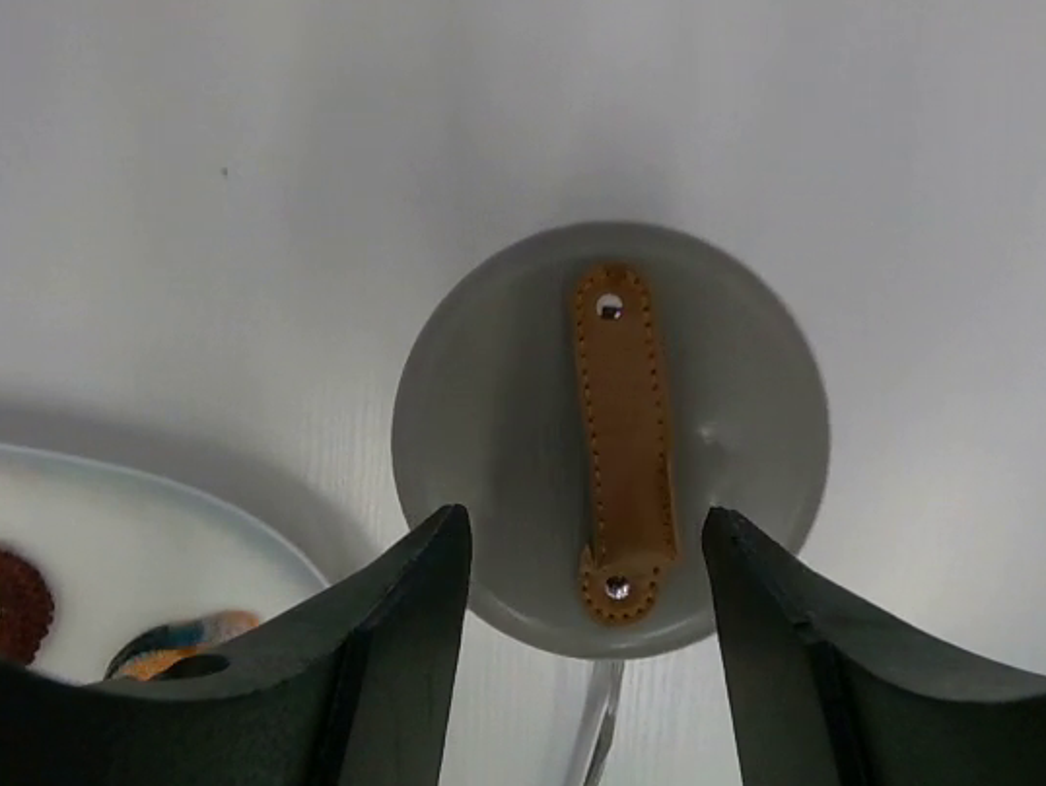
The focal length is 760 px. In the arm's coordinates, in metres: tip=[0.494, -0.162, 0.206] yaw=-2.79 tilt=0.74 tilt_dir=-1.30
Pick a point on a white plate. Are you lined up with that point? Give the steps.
White plate: pixel (137, 551)
Going straight down, the gripper lands at: (588, 508)
Offset right in the picture ≈ -0.187 m
Offset up in the picture ≈ -0.057 m
Picture right, in the arm's axes = (cos(yaw), sin(yaw)) = (cos(-2.79), sin(-2.79)) = (-0.939, -0.344)
Picture up, in the arm's axes = (-sin(yaw), cos(yaw)) = (0.344, -0.939)
Move = offset right × picture right + offset up × picture up = -0.187 × (-0.939, -0.344) + (-0.057) × (0.344, -0.939) = (0.156, 0.118) m
Goal = tip + move = (0.494, -0.162) + (0.156, 0.118) = (0.650, -0.044) m
Length of the move = √(0.156² + 0.118²) = 0.196 m
Lined up (within 0.02 m)? 0.196 ≥ 0.02, so no
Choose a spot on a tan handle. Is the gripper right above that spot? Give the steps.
Tan handle: pixel (628, 559)
Going straight down, the gripper lands at: (588, 508)
Offset right in the picture ≈ 0.009 m
Offset up in the picture ≈ -0.011 m
Picture right, in the arm's axes = (cos(yaw), sin(yaw)) = (cos(-2.79), sin(-2.79)) = (-0.939, -0.344)
Picture up, in the arm's axes = (-sin(yaw), cos(yaw)) = (0.344, -0.939)
Move = offset right × picture right + offset up × picture up = 0.009 × (-0.939, -0.344) + (-0.011) × (0.344, -0.939) = (-0.012, 0.007) m
Goal = tip + move = (0.494, -0.162) + (-0.012, 0.007) = (0.482, -0.155) m
Length of the move = √((-0.012)² + 0.007²) = 0.014 m
Lined up (within 0.02 m)? 0.014 < 0.02, so yes
